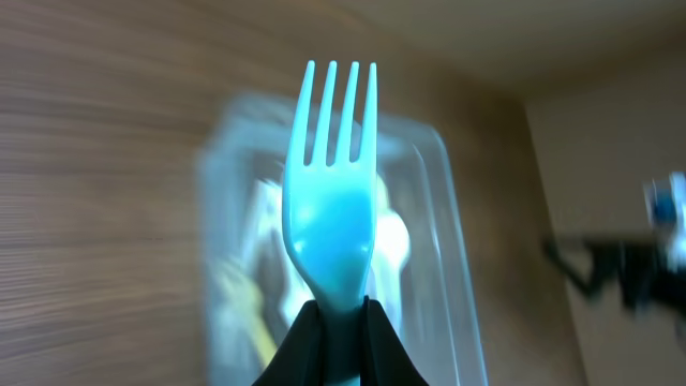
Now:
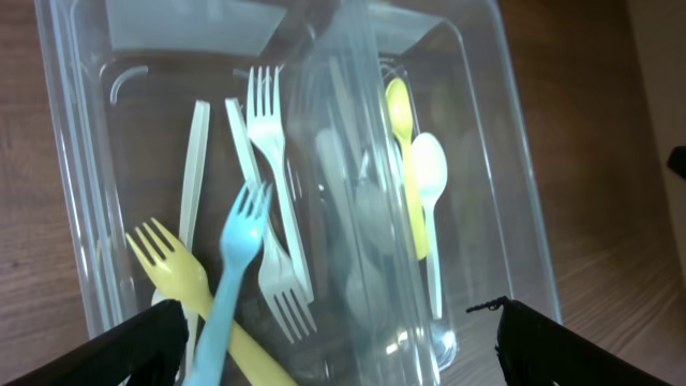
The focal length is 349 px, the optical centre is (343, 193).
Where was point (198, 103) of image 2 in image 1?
[258, 188]
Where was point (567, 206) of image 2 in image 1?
[490, 276]
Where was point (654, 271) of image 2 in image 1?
[554, 333]
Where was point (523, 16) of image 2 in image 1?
[459, 137]
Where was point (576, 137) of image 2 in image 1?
[495, 225]
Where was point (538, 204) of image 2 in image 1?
[469, 273]
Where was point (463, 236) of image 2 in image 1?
[417, 292]
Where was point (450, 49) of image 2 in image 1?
[411, 159]
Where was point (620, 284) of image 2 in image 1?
[529, 341]
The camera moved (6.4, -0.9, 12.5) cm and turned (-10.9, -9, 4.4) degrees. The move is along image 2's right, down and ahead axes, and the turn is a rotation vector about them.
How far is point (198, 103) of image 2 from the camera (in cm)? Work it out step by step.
Match in image 1: (258, 188)
Lens distortion: small
Corrected for the turn = (258, 188) rotated by (10.9, 9, -4.4) degrees = (311, 126)
Parallax in x = 311 - 198 = 113 px
Pixels from centre = 311 - 343 = -32 px
Depth = (focal length · move right - pixels from centre · move ahead) / parallax = (349 · 6.4 - (-32) · 12.5) / 113 = (2233.6 - (-400)) / 113 = 2633.6 / 113 = 23.3 cm
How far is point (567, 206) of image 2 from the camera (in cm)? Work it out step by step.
Match in image 1: (490, 276)
Lens distortion: small
Corrected for the turn = (490, 276) rotated by (10.9, 9, -4.4) degrees = (559, 198)
Parallax in x = 559 - 567 = -8 px, too small to triangulate
Estimated depth ≈ 46.7 cm
